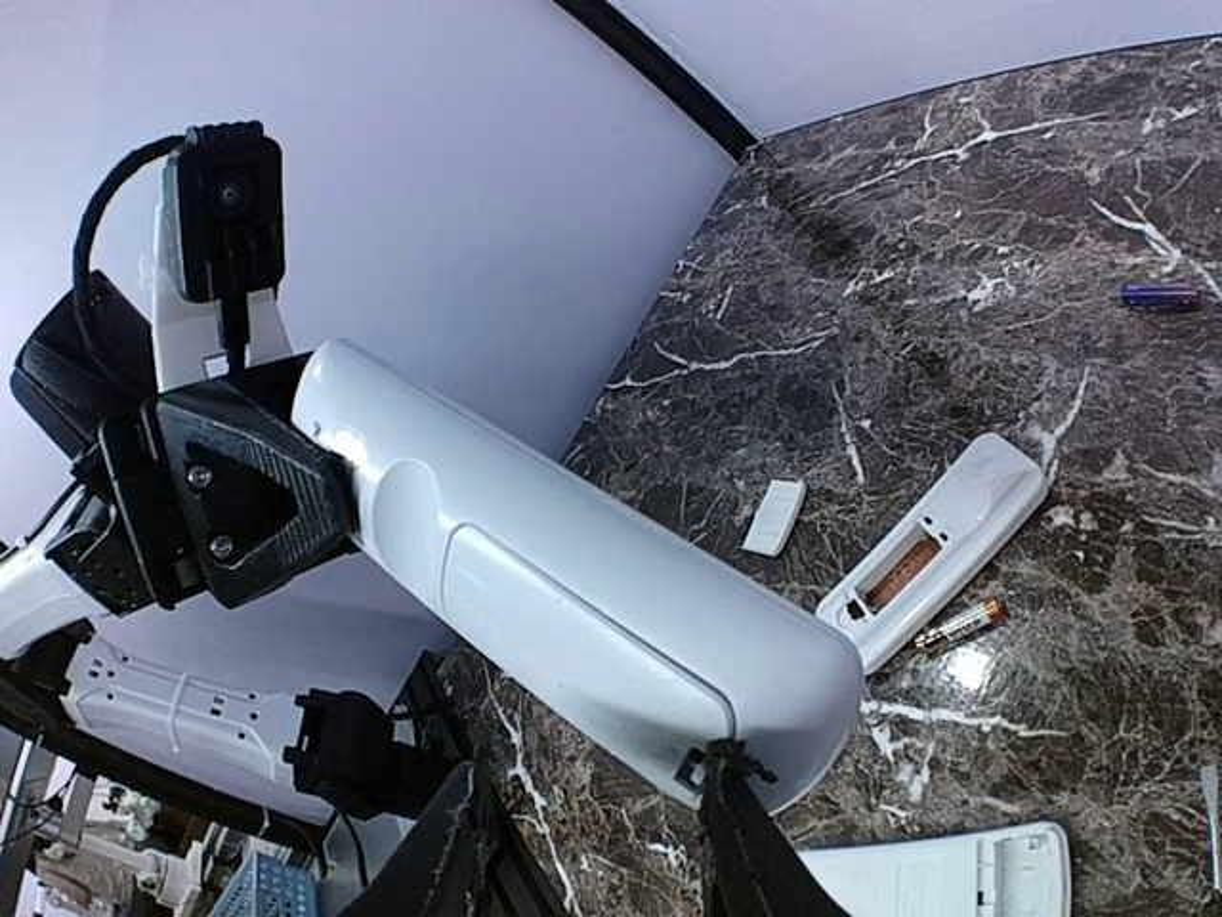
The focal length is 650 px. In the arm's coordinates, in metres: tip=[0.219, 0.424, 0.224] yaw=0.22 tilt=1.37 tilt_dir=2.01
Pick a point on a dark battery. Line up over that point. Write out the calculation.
Dark battery: pixel (1152, 297)
Spot straight below the gripper: (987, 858)
Offset right in the picture: about 0.187 m
Offset up in the picture: about 0.195 m
Picture right, in the arm's axes = (cos(yaw), sin(yaw)) = (cos(0.22), sin(0.22)) = (0.976, 0.218)
Picture up, in the arm's axes = (-sin(yaw), cos(yaw)) = (-0.218, 0.976)
Move = offset right * picture right + offset up * picture up = 0.187 * (0.976, 0.218) + 0.195 * (-0.218, 0.976) = (0.140, 0.231) m
Goal = tip + move = (0.219, 0.424) + (0.140, 0.231) = (0.359, 0.655) m
Distance to move = sqrt(0.140^2 + 0.231^2) = 0.270 m
Lined up before moving (within 0.02 m)? 0.270 >= 0.02, so no
